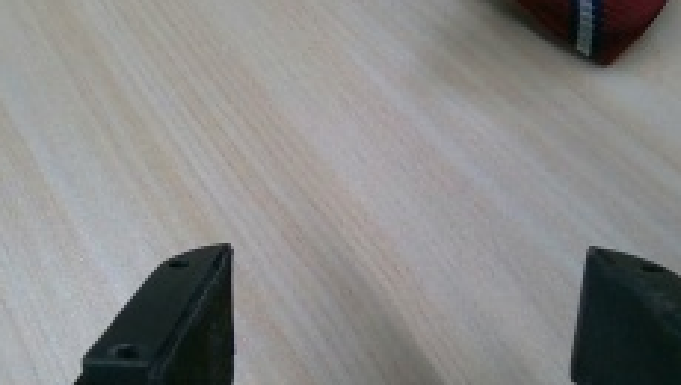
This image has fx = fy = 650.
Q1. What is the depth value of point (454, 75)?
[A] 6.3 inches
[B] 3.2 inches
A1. A

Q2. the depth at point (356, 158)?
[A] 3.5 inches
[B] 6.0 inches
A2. B

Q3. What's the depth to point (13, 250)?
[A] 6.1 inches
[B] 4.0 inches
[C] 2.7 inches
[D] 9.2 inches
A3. A

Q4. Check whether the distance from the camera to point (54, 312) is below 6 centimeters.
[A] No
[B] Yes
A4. A

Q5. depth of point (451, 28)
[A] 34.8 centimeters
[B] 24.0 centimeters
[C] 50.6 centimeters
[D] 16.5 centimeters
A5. D

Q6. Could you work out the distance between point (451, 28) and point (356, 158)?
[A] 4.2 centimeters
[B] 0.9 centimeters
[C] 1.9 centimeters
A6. A

